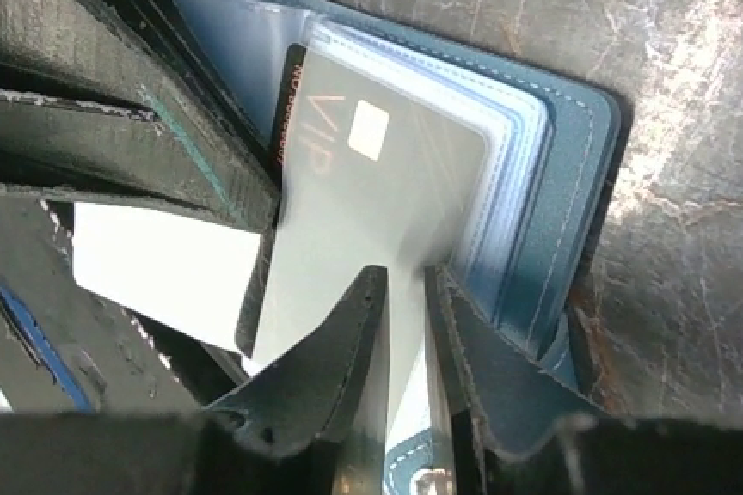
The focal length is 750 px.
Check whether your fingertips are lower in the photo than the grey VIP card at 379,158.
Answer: Yes
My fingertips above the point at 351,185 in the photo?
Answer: No
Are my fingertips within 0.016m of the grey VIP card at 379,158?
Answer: No
